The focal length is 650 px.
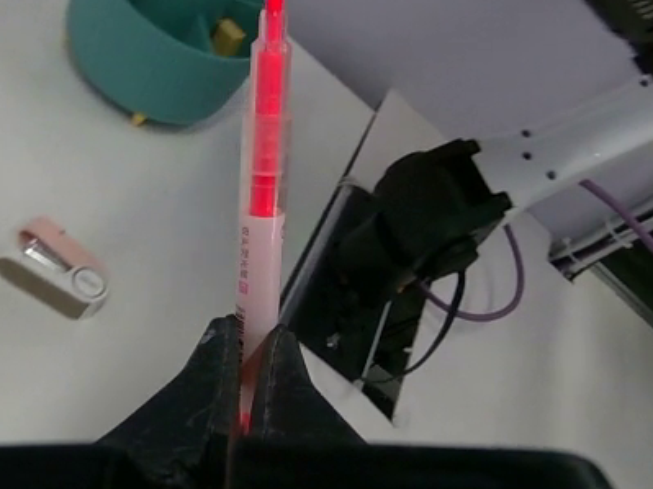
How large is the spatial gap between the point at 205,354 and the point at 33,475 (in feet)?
0.297

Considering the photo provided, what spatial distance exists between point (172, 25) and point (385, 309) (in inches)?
11.23

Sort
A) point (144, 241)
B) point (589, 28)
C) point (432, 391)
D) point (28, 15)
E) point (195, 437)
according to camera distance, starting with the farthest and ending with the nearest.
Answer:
1. point (589, 28)
2. point (432, 391)
3. point (28, 15)
4. point (144, 241)
5. point (195, 437)

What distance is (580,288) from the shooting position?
812mm

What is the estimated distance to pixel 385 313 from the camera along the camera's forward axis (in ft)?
1.828

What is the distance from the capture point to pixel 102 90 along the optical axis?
18.61 inches

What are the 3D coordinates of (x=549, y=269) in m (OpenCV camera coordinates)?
(0.266, 0.030, 0.789)

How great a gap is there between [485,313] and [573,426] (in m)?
0.143

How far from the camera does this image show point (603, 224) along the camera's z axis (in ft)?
2.522

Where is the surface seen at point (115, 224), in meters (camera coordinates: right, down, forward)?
(-0.147, -0.013, 0.439)

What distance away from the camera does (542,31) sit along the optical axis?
0.676 metres

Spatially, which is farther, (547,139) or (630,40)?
(547,139)

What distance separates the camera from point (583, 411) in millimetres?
677

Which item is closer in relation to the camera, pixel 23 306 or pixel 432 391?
pixel 23 306

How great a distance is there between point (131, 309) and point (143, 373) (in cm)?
4.4

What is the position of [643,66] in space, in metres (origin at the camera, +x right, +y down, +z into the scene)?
(0.145, -0.081, 0.306)

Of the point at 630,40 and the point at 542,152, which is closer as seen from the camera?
the point at 630,40

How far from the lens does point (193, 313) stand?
0.441m

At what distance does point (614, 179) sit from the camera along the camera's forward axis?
74.4 cm

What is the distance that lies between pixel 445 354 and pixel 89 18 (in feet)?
1.322

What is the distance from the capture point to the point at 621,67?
680 millimetres

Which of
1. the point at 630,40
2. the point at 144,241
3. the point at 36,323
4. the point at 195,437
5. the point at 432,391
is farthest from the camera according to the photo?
the point at 432,391

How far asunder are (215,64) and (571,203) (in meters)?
0.502
